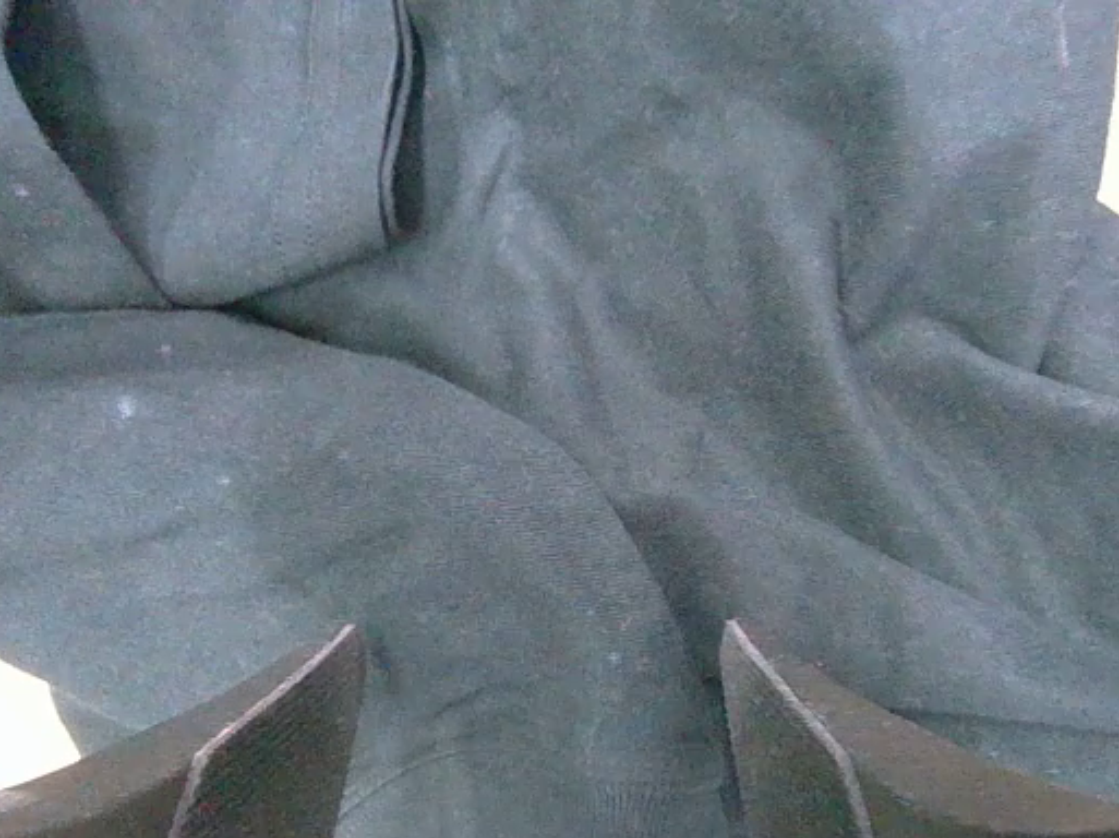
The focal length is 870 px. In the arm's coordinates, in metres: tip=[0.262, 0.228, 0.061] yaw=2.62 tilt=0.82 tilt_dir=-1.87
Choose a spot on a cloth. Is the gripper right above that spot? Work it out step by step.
Cloth: at (723, 310)
Spot straight below the gripper: (554, 630)
Offset right in the picture ≈ 0.029 m
Offset up in the picture ≈ 0.059 m
Picture right, in the arm's axes = (cos(yaw), sin(yaw)) = (cos(2.62), sin(2.62)) = (-0.867, 0.498)
Picture up, in the arm's axes = (-sin(yaw), cos(yaw)) = (-0.498, -0.867)
Move = offset right × picture right + offset up × picture up = 0.029 × (-0.867, 0.498) + 0.059 × (-0.498, -0.867) = (-0.055, -0.037) m
Target = tip + move = (0.262, 0.228) + (-0.055, -0.037) = (0.207, 0.191) m
Distance to move = √((-0.055)² + (-0.037)²) = 0.066 m
Lined up (within 0.02 m)? 0.066 ≥ 0.02, so no
